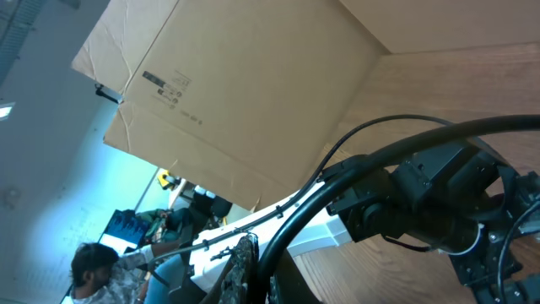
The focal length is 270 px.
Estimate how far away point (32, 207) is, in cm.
298.3
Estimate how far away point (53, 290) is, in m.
3.20
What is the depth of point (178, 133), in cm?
84.8
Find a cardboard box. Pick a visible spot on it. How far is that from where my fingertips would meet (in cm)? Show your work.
Where the fingertips would meet: at (267, 251), depth ≈ 9.5 cm
Cardboard box: at (254, 67), depth ≈ 87.4 cm
Forward = object depth - fingertip depth = 87.4 - 9.5 = 77.9 cm
Right of the fingertips ≈ -4.2 cm
Down from the fingertips ≈ -29.8 cm
Total distance = √(forward² + right² + down²) = √(77.9² + (-4.2)² + (-29.8)²) = 83.5 cm
